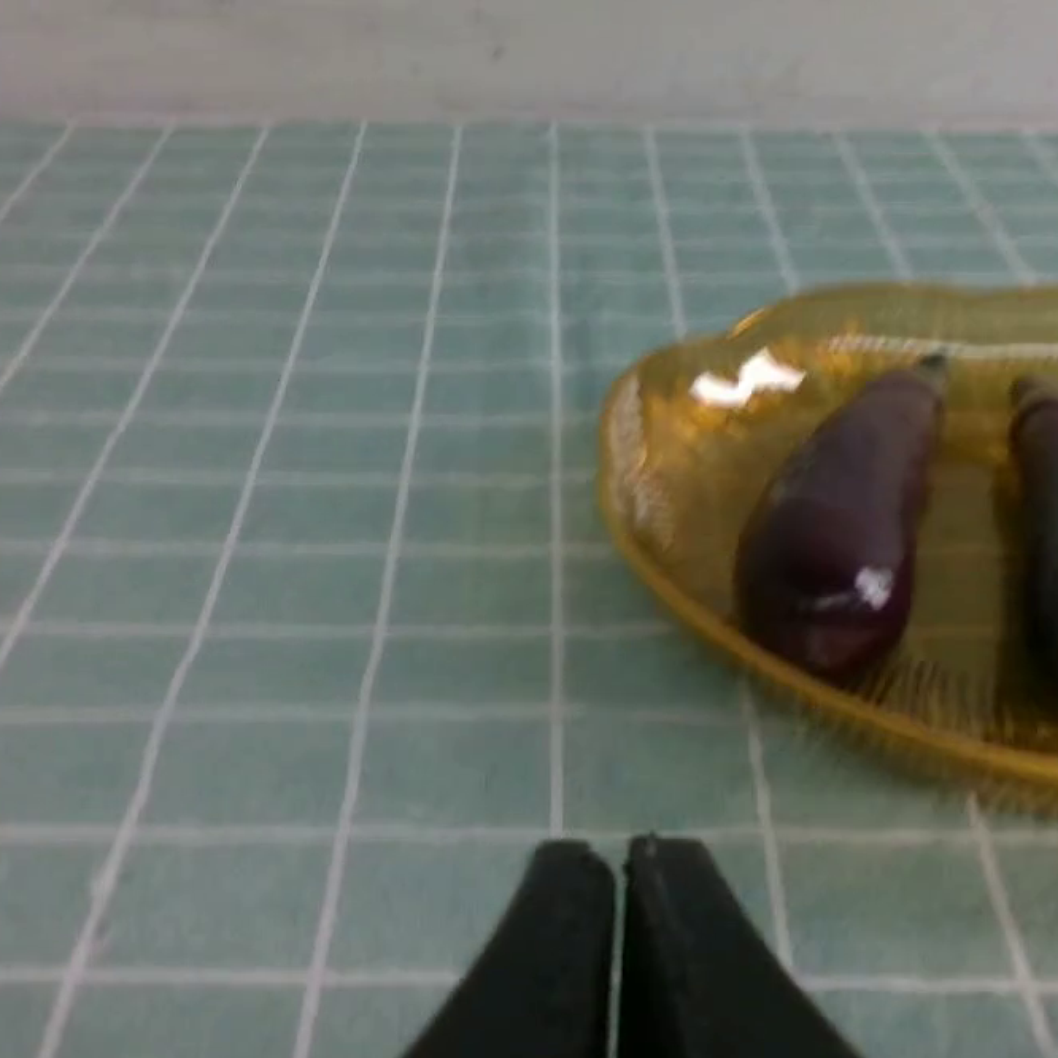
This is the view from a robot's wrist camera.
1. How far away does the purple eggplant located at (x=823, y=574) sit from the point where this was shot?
0.34 m.
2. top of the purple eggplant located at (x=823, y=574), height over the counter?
0.05 m.
